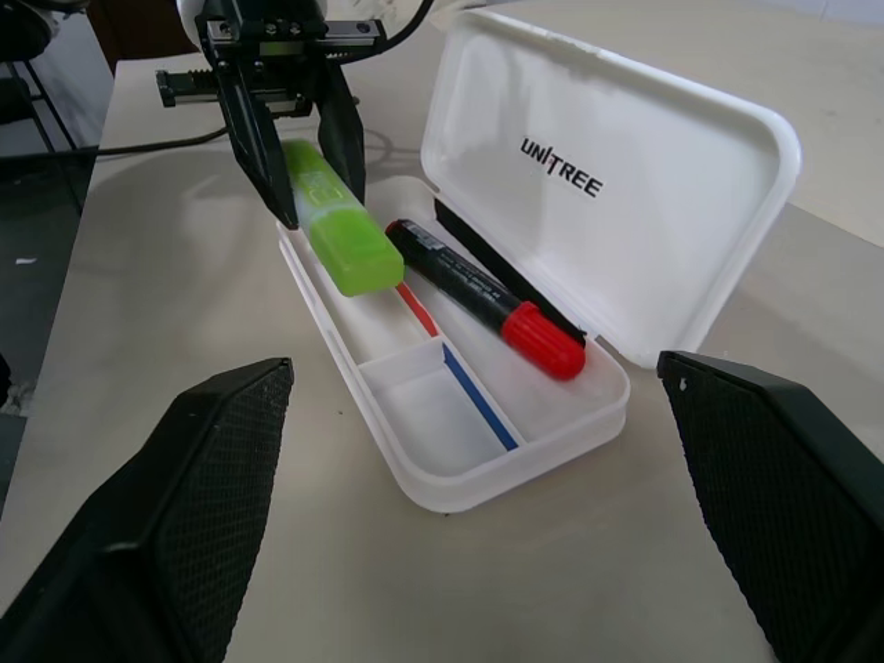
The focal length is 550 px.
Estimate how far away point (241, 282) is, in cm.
26.5
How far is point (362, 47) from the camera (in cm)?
24.2
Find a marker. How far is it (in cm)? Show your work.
Pixel: (520, 323)
Edge pixels: (472, 314), (498, 281)
Size in the image = √((498 - 472)² + (314 - 281)²) = 42 px
Real size ≈ 1.7 cm
Distance from the camera = focal length × real size / size in the image = 550 × 1.7 / 42 = 22.3 cm
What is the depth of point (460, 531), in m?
0.16
